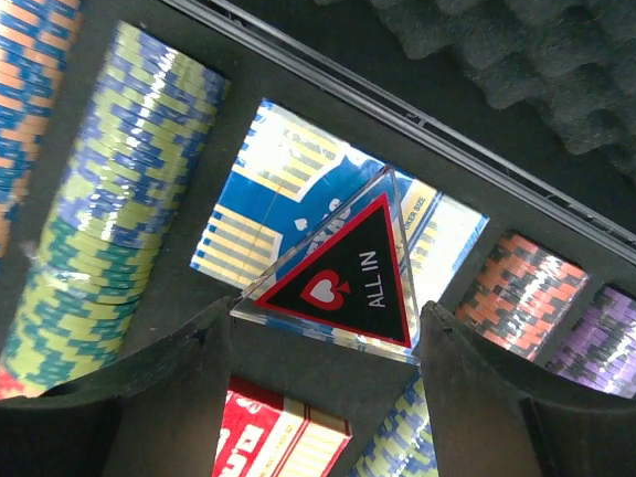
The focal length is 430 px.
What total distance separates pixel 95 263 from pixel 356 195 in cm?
9.1

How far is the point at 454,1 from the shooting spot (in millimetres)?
110

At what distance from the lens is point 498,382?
0.252 ft

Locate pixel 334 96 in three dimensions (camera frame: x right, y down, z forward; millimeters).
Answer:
(6, -49, 152)

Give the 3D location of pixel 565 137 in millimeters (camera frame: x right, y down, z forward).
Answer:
(84, -34, 144)

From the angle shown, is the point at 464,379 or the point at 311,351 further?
the point at 311,351

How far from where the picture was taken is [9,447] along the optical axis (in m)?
0.048

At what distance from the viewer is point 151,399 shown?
0.253 feet

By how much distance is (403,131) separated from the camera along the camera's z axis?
15.5cm

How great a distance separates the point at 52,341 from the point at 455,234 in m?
0.150

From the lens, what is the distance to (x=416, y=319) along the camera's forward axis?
144 mm

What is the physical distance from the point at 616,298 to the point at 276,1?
0.551ft

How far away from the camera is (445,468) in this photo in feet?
0.359

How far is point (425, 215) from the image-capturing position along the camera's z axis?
15.4 cm

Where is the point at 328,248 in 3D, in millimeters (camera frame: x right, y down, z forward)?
(3, 3, 138)

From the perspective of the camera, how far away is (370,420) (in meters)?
0.188

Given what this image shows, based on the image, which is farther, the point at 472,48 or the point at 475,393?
the point at 472,48

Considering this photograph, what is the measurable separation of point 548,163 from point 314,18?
9.5cm

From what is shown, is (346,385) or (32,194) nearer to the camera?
(32,194)

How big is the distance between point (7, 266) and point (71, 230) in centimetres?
4.1

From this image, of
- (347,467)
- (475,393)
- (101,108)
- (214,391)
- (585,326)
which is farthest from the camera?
(347,467)

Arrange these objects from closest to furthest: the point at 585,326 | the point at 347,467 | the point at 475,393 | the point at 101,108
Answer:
the point at 475,393 < the point at 101,108 < the point at 585,326 < the point at 347,467
